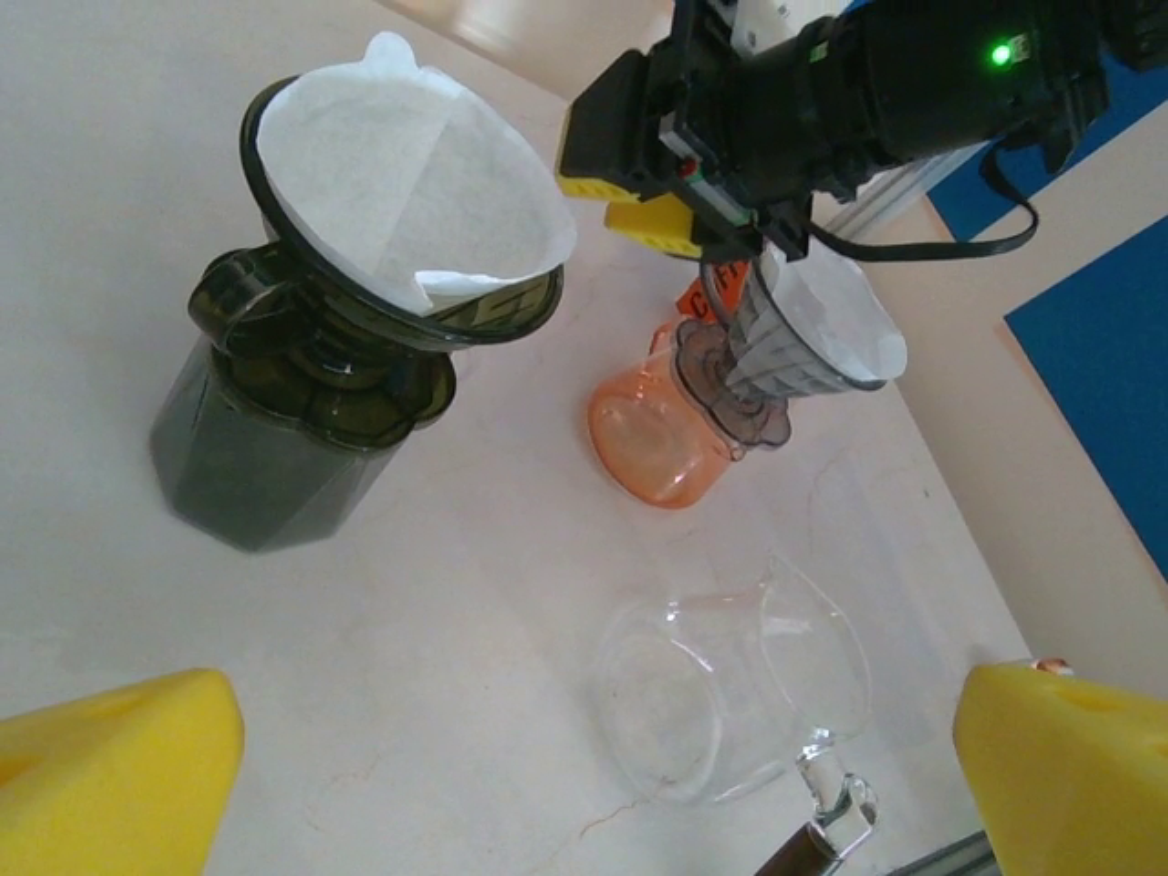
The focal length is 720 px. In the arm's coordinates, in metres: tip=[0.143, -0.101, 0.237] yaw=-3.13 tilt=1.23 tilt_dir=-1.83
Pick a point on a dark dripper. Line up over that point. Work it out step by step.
Dark dripper: at (391, 312)
Where the gripper would land: below the image
Gap right in the image ~ -0.025 m
Gap up in the image ~ 0.112 m
Image right, in the arm's axes = (cos(yaw), sin(yaw)) = (cos(-3.13), sin(-3.13)) = (-1.000, -0.012)
Image up, in the arm's axes = (-sin(yaw), cos(yaw)) = (0.012, -1.000)
Move = gap right * image right + gap up * image up = -0.025 * (-1.000, -0.012) + 0.112 * (0.012, -1.000) = (0.026, -0.112) m
Target = tip + move = (0.143, -0.101) + (0.026, -0.112) = (0.169, -0.213) m
Distance to move = sqrt(0.026**2 + (-0.112)**2) = 0.115 m
Lined up before moving (within 0.02 m)? 0.115 >= 0.02, so no
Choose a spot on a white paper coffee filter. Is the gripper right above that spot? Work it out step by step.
White paper coffee filter: at (406, 179)
Where the gripper would land: below the image
Gap right in the image ~ -0.029 m
Gap up in the image ~ 0.184 m
Image right, in the arm's axes = (cos(yaw), sin(yaw)) = (cos(-3.13), sin(-3.13)) = (-1.000, -0.012)
Image up, in the arm's axes = (-sin(yaw), cos(yaw)) = (0.012, -1.000)
Move = gap right * image right + gap up * image up = -0.029 * (-1.000, -0.012) + 0.184 * (0.012, -1.000) = (0.031, -0.184) m
Target = tip + move = (0.143, -0.101) + (0.031, -0.184) = (0.174, -0.285) m
Distance to move = sqrt(0.031**2 + (-0.184)**2) = 0.187 m
Lined up (within 0.02 m)? 0.187 >= 0.02, so no
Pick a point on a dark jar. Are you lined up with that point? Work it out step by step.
Dark jar: at (274, 438)
Where the gripper would land: below the image
Gap right in the image ~ -0.032 m
Gap up in the image ~ 0.121 m
Image right, in the arm's axes = (cos(yaw), sin(yaw)) = (cos(-3.13), sin(-3.13)) = (-1.000, -0.012)
Image up, in the arm's axes = (-sin(yaw), cos(yaw)) = (0.012, -1.000)
Move = gap right * image right + gap up * image up = -0.032 * (-1.000, -0.012) + 0.121 * (0.012, -1.000) = (0.033, -0.121) m
Target = tip + move = (0.143, -0.101) + (0.033, -0.121) = (0.176, -0.222) m
Distance to move = sqrt(0.033**2 + (-0.121)**2) = 0.125 m
Lined up (within 0.02 m)? 0.125 >= 0.02, so no
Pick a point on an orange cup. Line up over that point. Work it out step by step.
Orange cup: at (654, 435)
Where the gripper would land: below the image
Gap right in the image ~ 0.189 m
Gap up in the image ~ 0.262 m
Image right, in the arm's axes = (cos(yaw), sin(yaw)) = (cos(-3.13), sin(-3.13)) = (-1.000, -0.012)
Image up, in the arm's axes = (-sin(yaw), cos(yaw)) = (0.012, -1.000)
Move = gap right * image right + gap up * image up = 0.189 * (-1.000, -0.012) + 0.262 * (0.012, -1.000) = (-0.186, -0.264) m
Target = tip + move = (0.143, -0.101) + (-0.186, -0.264) = (-0.043, -0.365) m
Distance to move = sqrt((-0.186)**2 + (-0.264)**2) = 0.323 m
Lined up before moving (within 0.02 m)? 0.323 >= 0.02, so no
